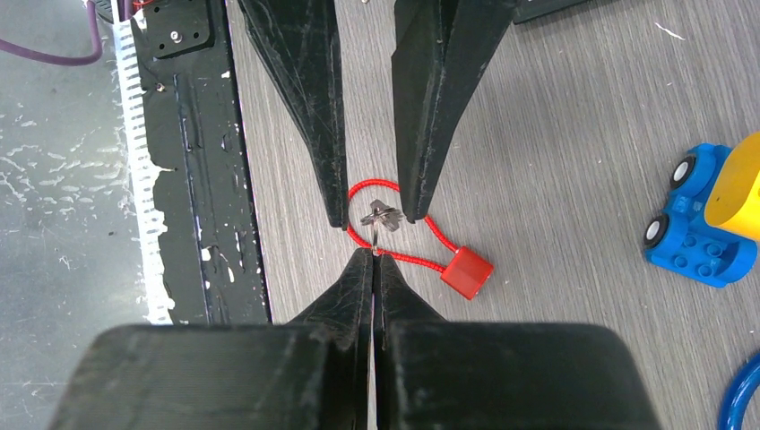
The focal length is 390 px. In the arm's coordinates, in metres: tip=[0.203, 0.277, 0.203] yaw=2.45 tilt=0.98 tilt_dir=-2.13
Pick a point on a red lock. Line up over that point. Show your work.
Red lock: pixel (465, 275)
Going straight down, the gripper lands at: (420, 253)
Gap right in the image ≈ 0.037 m
Gap up in the image ≈ -0.017 m
Image right, in the arm's axes = (cos(yaw), sin(yaw)) = (cos(2.45), sin(2.45)) = (-0.770, 0.638)
Image up, in the arm's axes = (-sin(yaw), cos(yaw)) = (-0.638, -0.770)
Move = gap right * image right + gap up * image up = 0.037 * (-0.770, 0.638) + (-0.017) * (-0.638, -0.770) = (-0.018, 0.037) m
Target = tip + move = (0.203, 0.277) + (-0.018, 0.037) = (0.185, 0.314) m
Length of the move = sqrt((-0.018)^2 + 0.037^2) = 0.041 m
Lined up before moving (within 0.02 m)? 0.041 >= 0.02, so no
